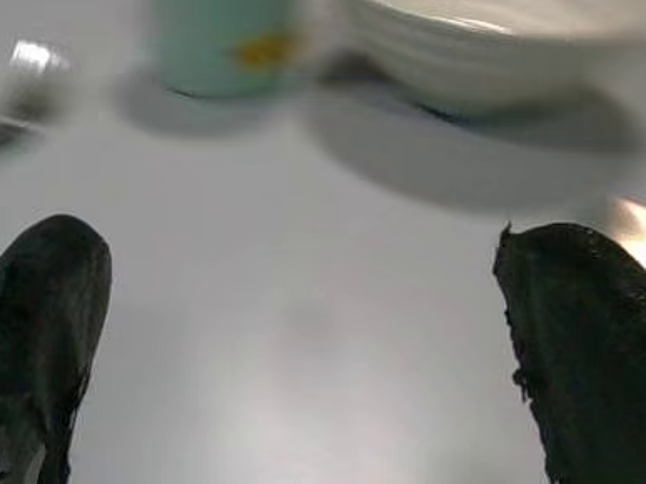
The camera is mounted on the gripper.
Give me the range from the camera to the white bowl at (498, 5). around 14.7 inches
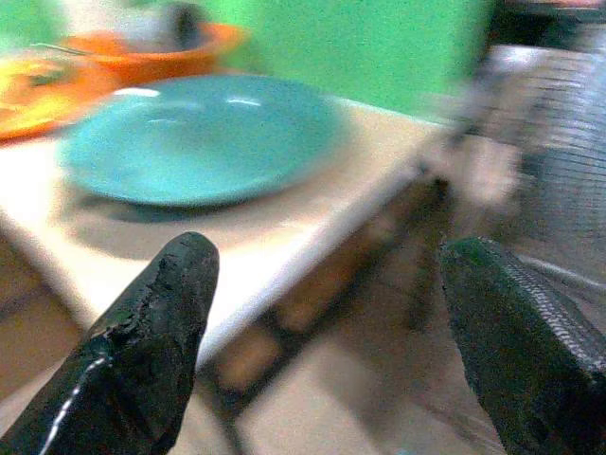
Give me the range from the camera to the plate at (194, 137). around 13.1 inches
